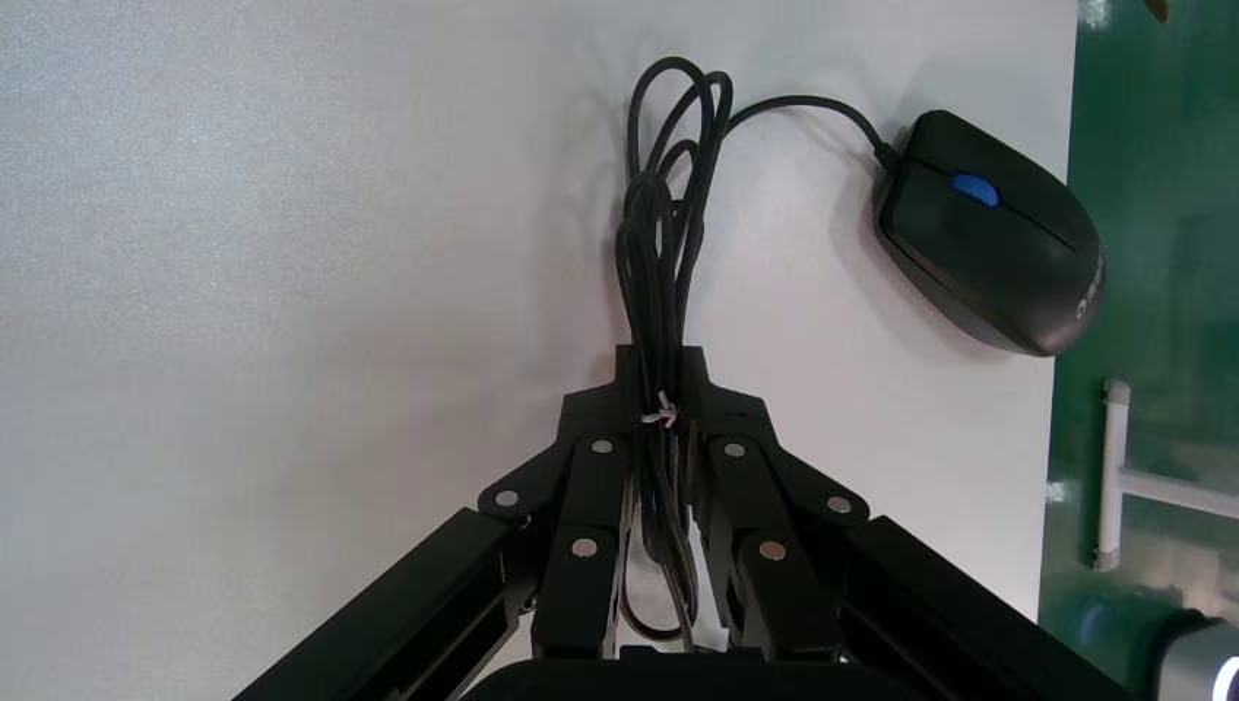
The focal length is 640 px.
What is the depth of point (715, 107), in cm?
18.2
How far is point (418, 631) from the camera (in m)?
0.075
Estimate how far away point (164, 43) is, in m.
0.137
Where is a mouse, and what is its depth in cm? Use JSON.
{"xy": [994, 234], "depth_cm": 21.6}
